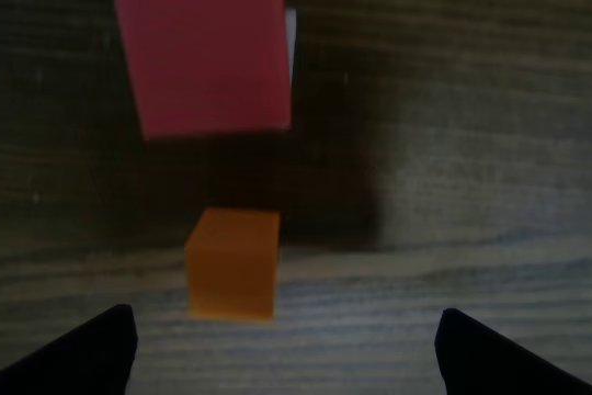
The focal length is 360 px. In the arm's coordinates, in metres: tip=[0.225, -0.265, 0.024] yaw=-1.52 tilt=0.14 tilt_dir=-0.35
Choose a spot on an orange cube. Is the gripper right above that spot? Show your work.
Orange cube: pixel (232, 263)
Where the gripper would land: (283, 263)
Offset right in the image ≈ -0.014 m
Offset up in the image ≈ 0.015 m
Image right, in the arm's axes = (cos(yaw), sin(yaw)) = (cos(-1.52), sin(-1.52)) = (0.051, -0.999)
Image up, in the arm's axes = (-sin(yaw), cos(yaw)) = (0.999, 0.051)
Move = offset right * image right + offset up * image up = -0.014 * (0.051, -0.999) + 0.015 * (0.999, 0.051) = (0.014, 0.015) m
New position = tip + move = (0.225, -0.265) + (0.014, 0.015) = (0.239, -0.250) m
Length of the move = sqrt(0.014^2 + 0.015^2) = 0.021 m
Lined up (within 0.02 m)? 0.021 >= 0.02, so no
